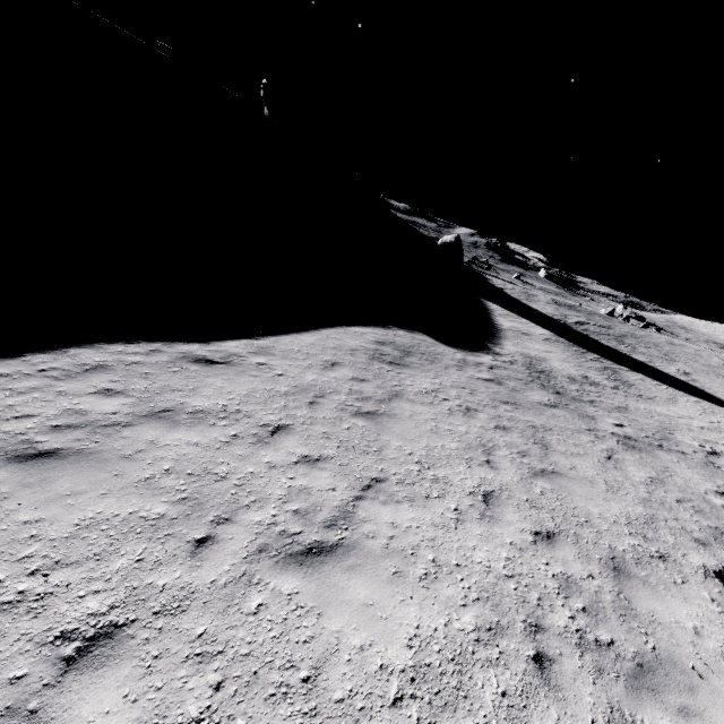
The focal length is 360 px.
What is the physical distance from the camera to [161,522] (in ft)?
15.4

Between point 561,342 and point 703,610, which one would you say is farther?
point 561,342

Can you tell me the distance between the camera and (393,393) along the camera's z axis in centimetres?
1011

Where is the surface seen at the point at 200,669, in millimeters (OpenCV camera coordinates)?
(-1479, 2817, 3320)

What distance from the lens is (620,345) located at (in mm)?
29516

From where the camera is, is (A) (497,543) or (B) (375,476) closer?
(A) (497,543)

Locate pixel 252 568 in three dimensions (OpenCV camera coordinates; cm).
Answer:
(-131, 248, 435)

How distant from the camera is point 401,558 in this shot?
4.95 metres

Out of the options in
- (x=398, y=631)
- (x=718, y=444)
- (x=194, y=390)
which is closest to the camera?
(x=398, y=631)

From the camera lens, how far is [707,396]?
72.4 feet

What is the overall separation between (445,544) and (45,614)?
4.67m

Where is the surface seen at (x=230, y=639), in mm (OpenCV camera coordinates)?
(-1308, 2757, 3594)

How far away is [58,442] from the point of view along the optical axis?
5.52 m

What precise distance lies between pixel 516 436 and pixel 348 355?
5.53 metres

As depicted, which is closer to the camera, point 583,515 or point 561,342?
point 583,515

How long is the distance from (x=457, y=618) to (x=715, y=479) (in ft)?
38.1

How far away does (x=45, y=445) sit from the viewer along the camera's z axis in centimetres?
542

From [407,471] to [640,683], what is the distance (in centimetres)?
395

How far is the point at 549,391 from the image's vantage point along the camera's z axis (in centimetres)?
1494

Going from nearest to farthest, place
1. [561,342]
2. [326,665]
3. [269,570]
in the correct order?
1. [326,665]
2. [269,570]
3. [561,342]

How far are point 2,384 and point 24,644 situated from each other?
516cm

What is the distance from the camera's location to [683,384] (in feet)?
77.0

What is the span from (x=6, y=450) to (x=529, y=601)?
24.7ft
